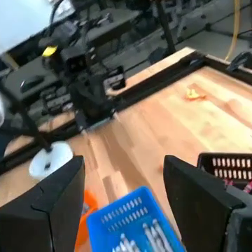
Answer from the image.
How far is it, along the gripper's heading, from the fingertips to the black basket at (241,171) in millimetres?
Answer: 210 mm.
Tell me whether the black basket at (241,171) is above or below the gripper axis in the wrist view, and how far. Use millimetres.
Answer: Down 136 mm.
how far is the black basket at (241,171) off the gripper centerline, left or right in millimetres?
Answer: Right 203 mm.
